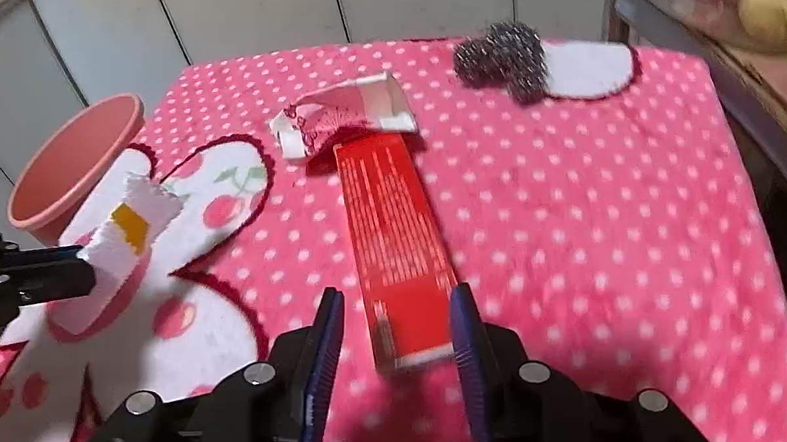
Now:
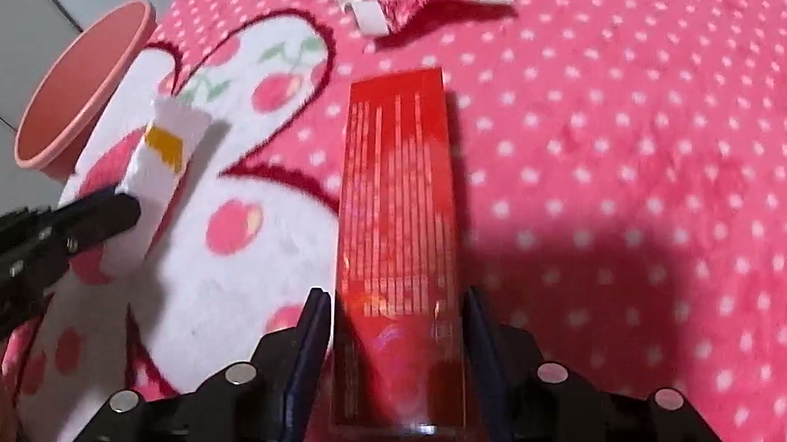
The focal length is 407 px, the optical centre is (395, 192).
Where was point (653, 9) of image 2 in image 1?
[561, 146]
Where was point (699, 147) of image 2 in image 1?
[572, 281]
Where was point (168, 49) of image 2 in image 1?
[147, 153]
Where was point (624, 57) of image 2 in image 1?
[517, 197]
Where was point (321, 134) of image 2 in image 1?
[249, 254]
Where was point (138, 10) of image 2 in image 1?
[129, 104]
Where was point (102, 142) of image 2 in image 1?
[83, 224]
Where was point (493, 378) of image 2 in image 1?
on the gripper
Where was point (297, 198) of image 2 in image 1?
[223, 303]
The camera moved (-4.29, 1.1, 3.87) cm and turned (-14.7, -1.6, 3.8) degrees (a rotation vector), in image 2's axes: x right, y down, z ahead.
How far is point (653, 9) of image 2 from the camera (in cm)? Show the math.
In image 1: (561, 146)
Lens distortion: too large to triangulate
Estimated depth ≈ 18.2 cm
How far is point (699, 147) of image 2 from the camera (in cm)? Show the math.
In image 1: (572, 281)
Lens distortion: too large to triangulate
Estimated depth ≈ 14.1 cm
